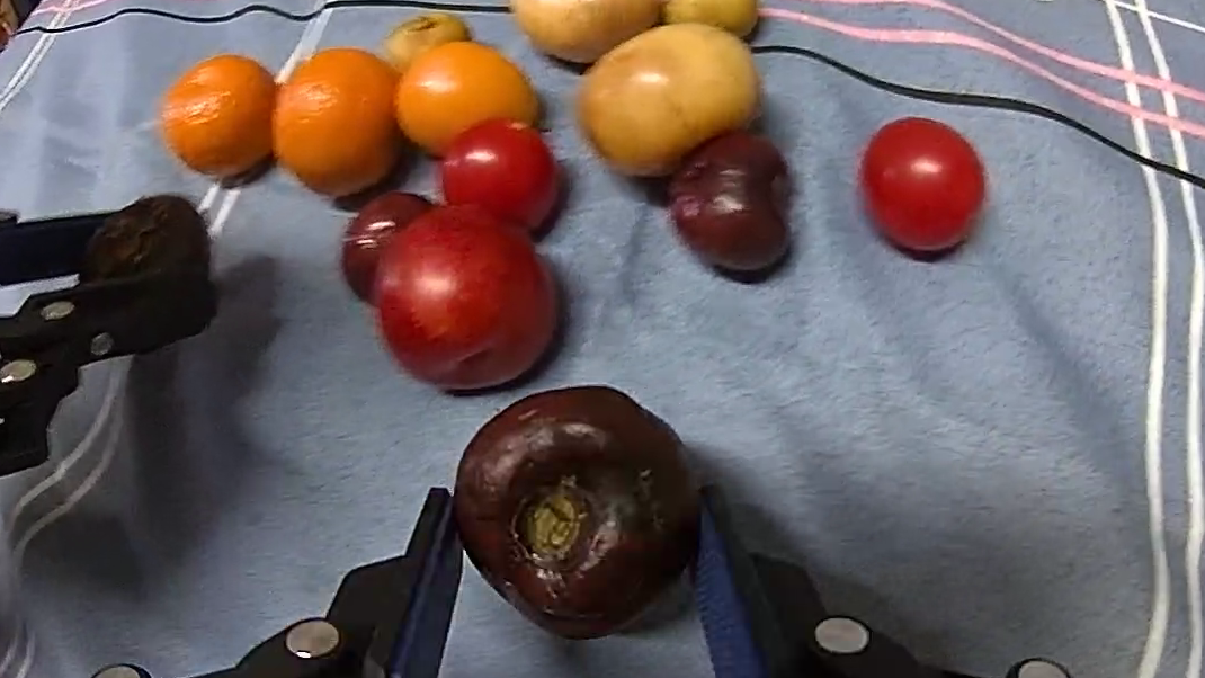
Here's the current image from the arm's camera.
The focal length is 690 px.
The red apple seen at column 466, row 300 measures 0.040m across.
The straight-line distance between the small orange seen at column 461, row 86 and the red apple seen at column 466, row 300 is 0.073m.
